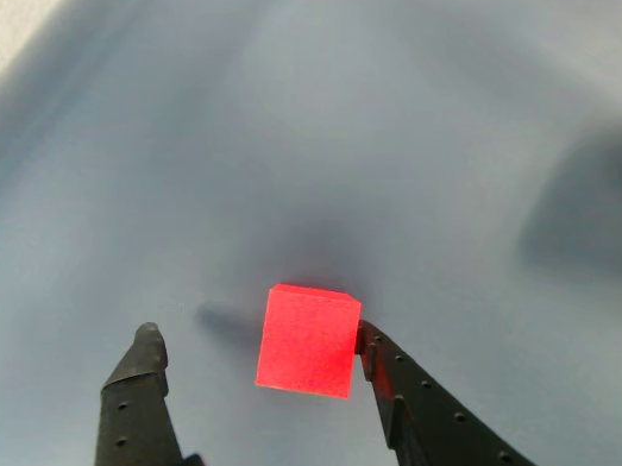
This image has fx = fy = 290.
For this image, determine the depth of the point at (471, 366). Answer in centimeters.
15.8
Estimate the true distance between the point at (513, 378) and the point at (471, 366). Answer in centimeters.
2.5
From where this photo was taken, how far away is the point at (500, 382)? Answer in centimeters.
16.0
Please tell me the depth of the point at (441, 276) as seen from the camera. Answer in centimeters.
16.0
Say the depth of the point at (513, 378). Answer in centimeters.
16.0
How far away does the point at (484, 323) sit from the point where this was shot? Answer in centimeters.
16.0
